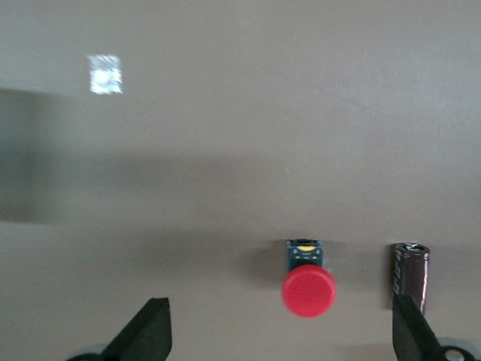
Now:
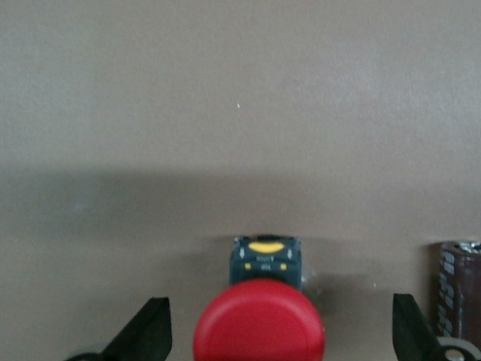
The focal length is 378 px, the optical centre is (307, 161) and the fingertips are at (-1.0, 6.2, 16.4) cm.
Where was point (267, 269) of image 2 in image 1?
[306, 259]
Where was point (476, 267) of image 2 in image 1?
[412, 258]
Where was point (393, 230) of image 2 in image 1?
[370, 236]
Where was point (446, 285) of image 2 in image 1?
[397, 267]
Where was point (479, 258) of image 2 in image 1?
[414, 253]
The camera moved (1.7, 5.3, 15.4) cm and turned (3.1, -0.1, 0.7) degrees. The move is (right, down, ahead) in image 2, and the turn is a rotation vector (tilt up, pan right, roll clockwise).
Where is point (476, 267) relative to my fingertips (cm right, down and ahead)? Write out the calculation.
Same point in image 1: (412, 258)
Lens distortion: small
With the camera's turn undone = (412, 258) rotated by (-3.1, 0.1, -0.7) degrees = (416, 279)
Disparity in x = 416 - 476 = -60 px
Pixels from centre = 416 - 307 = 109 px
Depth = (focal length * move right - pixels from centre * move ahead) / disparity = (378 * 1.7 - 109 * 15.4) / (-60) = (642.6 - 1678.6) / (-60) = -1036 / (-60) = 17.3 cm
Right of the camera = (x - centre x) * depth / focal length = (476 - 307) * 17.3 / 378 = 7.7 cm
Down from the camera = (y - centre y) * depth / focal length = (267 - 161) * 17.3 / 378 = 4.9 cm
From the fingertips = (right, down, depth) - fingertips = (7.7, 4.9, 17.3) - (-1.0, 6.2, 16.4) = (8.7, -1.3, 0.9) cm
Would closing now pinch that exact spot? no
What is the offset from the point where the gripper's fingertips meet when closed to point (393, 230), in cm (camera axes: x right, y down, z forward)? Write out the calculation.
Same point in image 1: (370, 236)
Lens distortion: small
With the camera's turn undone = (370, 236) rotated by (-3.1, 0.1, -0.7) degrees = (373, 257)
Disparity in y = 257 - 230 = 27 px
Pixels from centre = 257 - 161 = 96 px
Depth = (focal length * move down - pixels from centre * move ahead) / disparity = (378 * 5.3 - 96 * 15.4) / 27 = (2003.4 - 1478.4) / 27 = 525 / 27 = 19.4 cm
Right of the camera = (x - centre x) * depth / focal length = (393 - 307) * 19.4 / 378 = 4.4 cm
Down from the camera = (y - centre y) * depth / focal length = (230 - 161) * 19.4 / 378 = 3.5 cm
From the fingertips = (right, down, depth) - fingertips = (4.4, 3.5, 19.4) - (-1.0, 6.2, 16.4) = (5.4, -2.7, 3.0) cm
Would closing now pinch that exact spot? no
